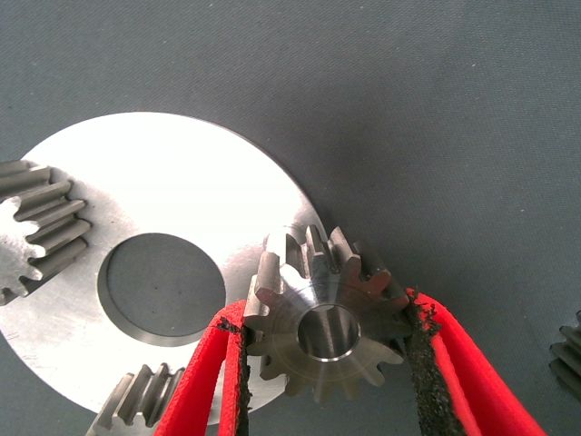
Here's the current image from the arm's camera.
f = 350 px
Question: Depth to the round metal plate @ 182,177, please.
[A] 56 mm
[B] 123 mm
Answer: B

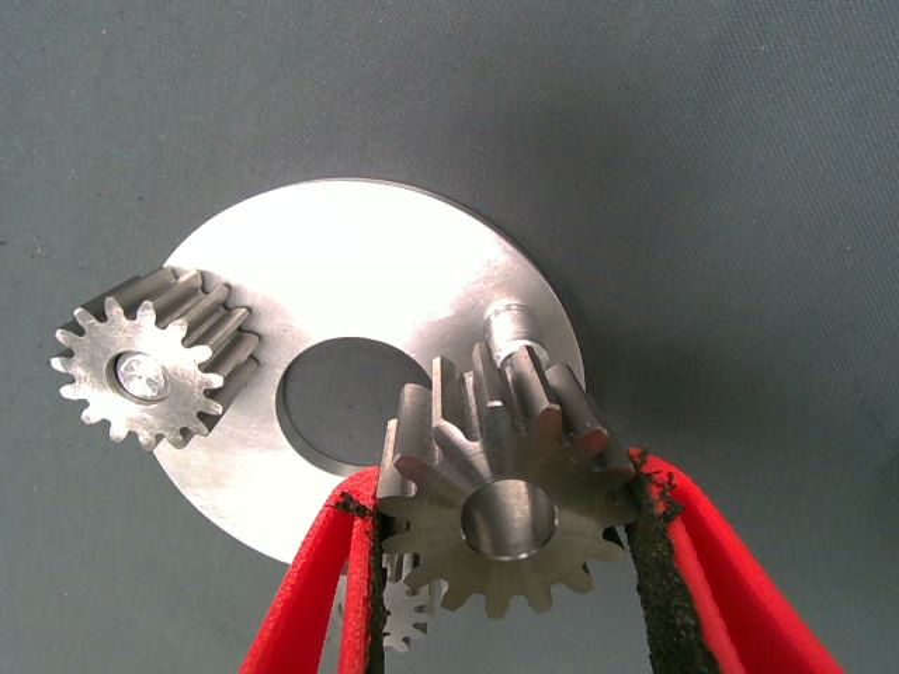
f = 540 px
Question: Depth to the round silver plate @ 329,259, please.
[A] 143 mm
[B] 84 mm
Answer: A

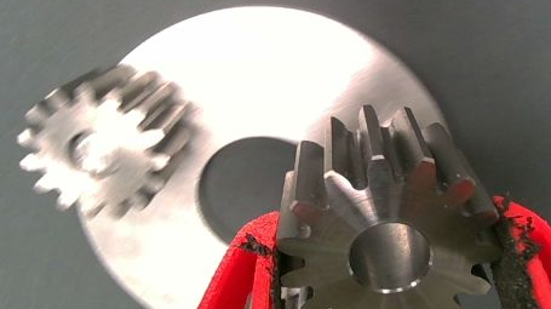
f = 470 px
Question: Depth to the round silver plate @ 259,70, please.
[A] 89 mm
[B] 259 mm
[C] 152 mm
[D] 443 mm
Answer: C

